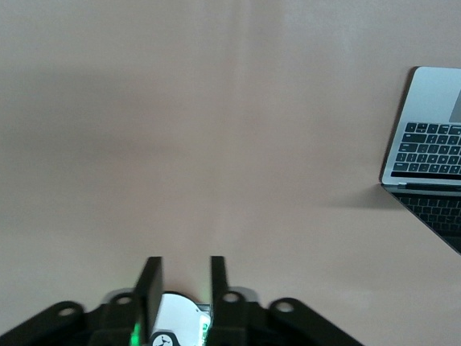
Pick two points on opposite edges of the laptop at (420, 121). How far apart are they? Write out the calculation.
Physical size ~ 23.8 cm
Opposite edges: (420, 67), (420, 219)
Size in pixels = 219 - 67 = 152 px
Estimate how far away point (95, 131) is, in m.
0.54
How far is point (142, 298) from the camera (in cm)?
12.4
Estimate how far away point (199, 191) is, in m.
0.58
